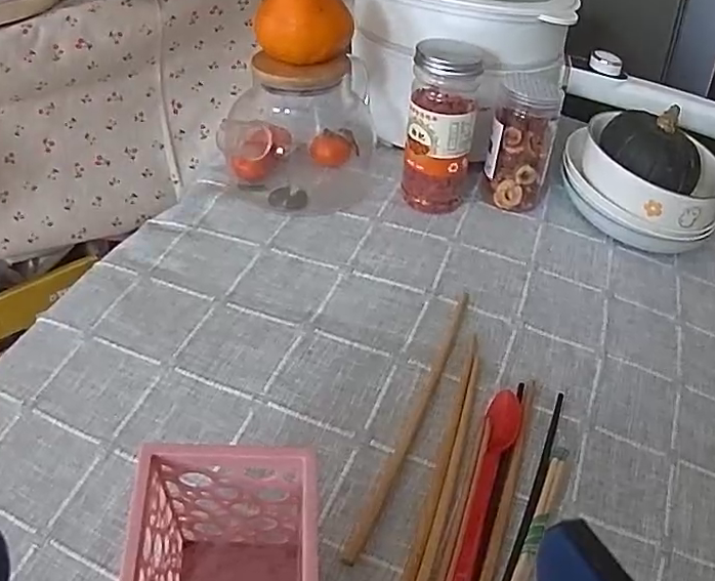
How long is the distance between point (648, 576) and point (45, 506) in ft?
1.207

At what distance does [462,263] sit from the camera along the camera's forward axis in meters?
0.517

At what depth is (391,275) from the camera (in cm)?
49.9

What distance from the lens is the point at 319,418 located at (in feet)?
1.290

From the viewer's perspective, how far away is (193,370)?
0.412 metres

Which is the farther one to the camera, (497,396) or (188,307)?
(188,307)

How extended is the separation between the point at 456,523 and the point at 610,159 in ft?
1.158

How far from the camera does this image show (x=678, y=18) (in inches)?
28.52

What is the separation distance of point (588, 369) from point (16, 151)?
23.61 inches

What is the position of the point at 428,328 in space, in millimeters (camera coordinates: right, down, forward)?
(52, 27, 461)

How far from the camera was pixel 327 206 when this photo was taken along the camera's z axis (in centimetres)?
56.1

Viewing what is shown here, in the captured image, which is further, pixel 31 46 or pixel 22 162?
pixel 22 162

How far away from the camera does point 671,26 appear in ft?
2.425

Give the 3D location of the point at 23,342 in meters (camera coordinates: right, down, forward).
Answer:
(-0.244, 0.035, 0.415)

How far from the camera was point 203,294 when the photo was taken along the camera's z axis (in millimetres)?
467

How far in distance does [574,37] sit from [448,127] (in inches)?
20.35

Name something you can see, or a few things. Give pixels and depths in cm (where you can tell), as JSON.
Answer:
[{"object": "glass jar", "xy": [292, 146]}, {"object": "white pot", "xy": [462, 10], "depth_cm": 50.4}, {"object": "pink basket", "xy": [224, 550], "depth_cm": 31.4}]

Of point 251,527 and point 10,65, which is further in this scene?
point 10,65
